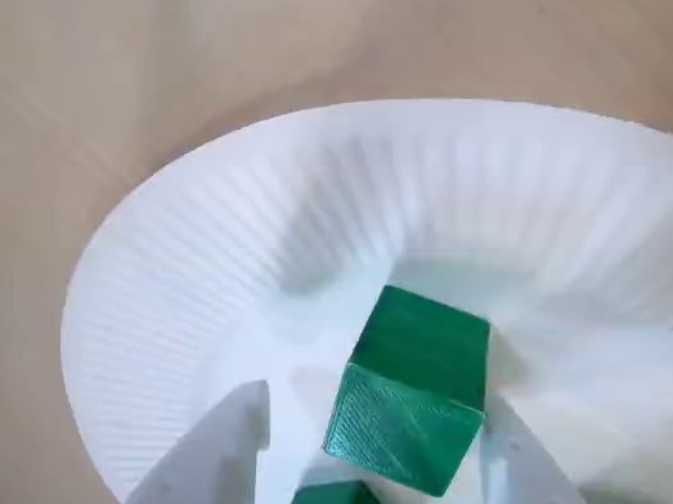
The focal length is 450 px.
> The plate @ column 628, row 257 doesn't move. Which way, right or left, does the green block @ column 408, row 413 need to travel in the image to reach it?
right
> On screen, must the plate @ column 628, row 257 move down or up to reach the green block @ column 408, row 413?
down
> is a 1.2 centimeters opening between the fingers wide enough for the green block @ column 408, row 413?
no
